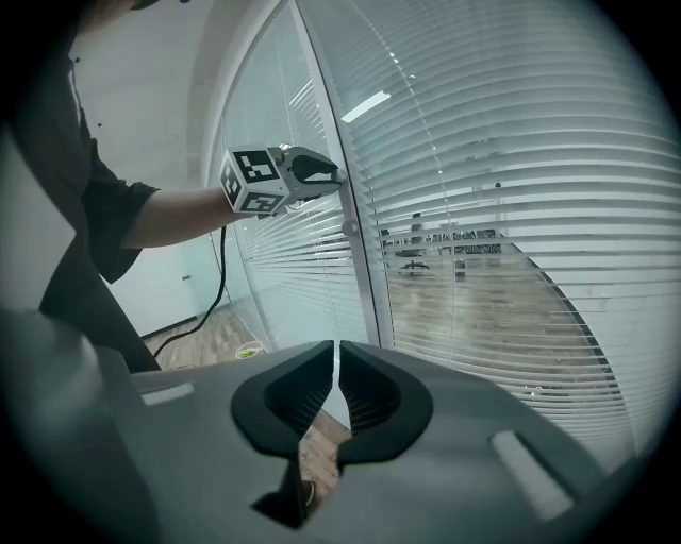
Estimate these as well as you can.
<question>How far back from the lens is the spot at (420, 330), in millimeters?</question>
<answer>The range from the camera to the spot at (420, 330) is 277 mm.</answer>
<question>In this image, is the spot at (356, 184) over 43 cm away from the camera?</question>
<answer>No</answer>
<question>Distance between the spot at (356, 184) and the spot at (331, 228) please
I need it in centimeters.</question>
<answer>A string stretched from the spot at (356, 184) to the spot at (331, 228) would measure 11.2 cm.</answer>
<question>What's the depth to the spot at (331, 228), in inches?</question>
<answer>The spot at (331, 228) sits 13.8 in from the camera.</answer>
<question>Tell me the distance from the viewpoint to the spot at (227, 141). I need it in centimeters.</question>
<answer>Seen from the camera, the spot at (227, 141) lies at a depth of 74.7 cm.</answer>
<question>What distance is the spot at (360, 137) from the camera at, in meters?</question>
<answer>The z-distance from the camera to the spot at (360, 137) is 0.250 m.</answer>
